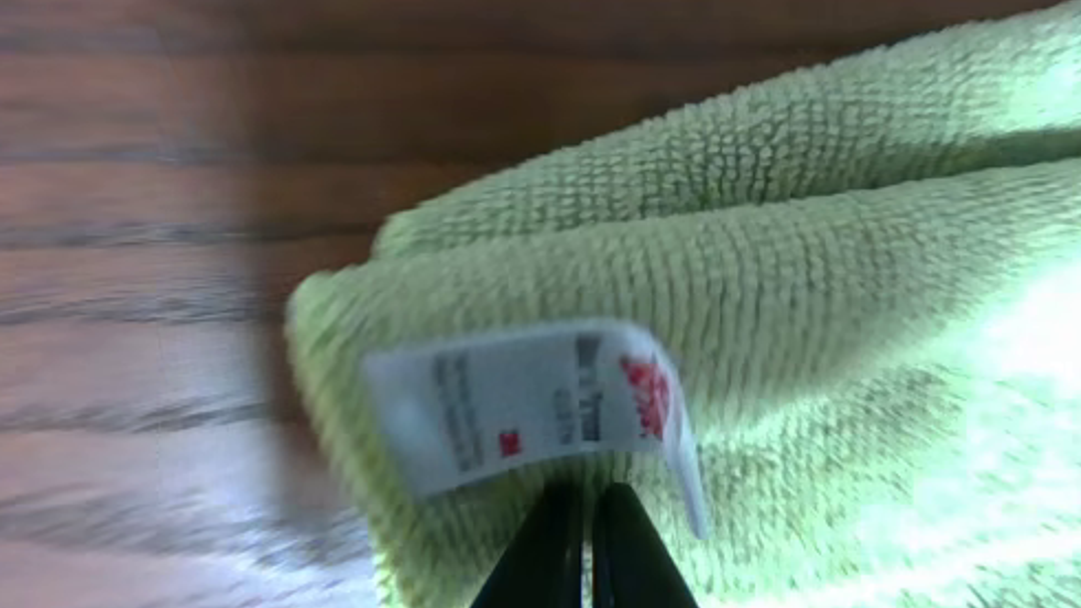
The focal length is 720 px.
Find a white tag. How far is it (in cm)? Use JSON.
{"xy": [498, 399], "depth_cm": 7.7}
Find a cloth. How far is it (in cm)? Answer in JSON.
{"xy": [934, 243], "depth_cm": 7.8}
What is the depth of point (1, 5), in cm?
7.9
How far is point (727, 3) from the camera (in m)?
0.09
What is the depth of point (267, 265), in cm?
9.0
